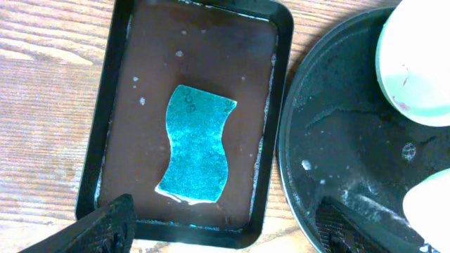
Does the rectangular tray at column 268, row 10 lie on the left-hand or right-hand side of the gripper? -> right
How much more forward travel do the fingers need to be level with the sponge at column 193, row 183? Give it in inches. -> 5.3
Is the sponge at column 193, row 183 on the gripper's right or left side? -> left
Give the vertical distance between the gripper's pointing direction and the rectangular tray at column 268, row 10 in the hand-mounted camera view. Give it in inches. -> up 3.1
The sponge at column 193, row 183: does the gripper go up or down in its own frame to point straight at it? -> down
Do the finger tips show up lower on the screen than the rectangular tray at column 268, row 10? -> yes
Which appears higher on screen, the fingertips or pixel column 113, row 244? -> the fingertips
